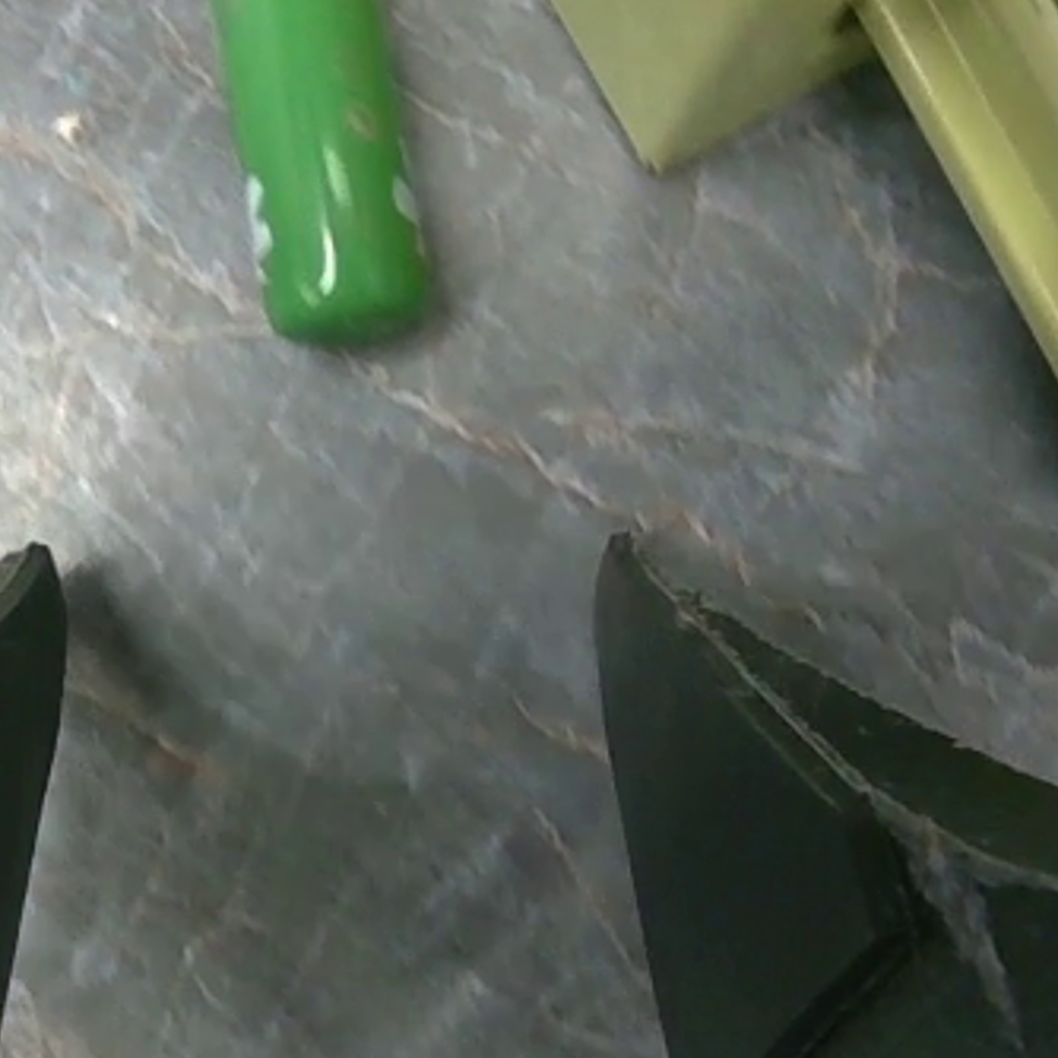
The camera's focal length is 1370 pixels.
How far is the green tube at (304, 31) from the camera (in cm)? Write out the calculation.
Real size: about 1.8 cm
Endpoints: (216, 49), (381, 17)
Size in pixels = sqrt((381 - 216)^2 + (49 - 17)^2) = 168 px
Depth = focal length * real size / size in pixels = 1370 * 1.8 / 168 = 14.7 cm
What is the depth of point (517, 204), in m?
0.161
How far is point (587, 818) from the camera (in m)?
0.152
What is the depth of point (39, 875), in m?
0.154
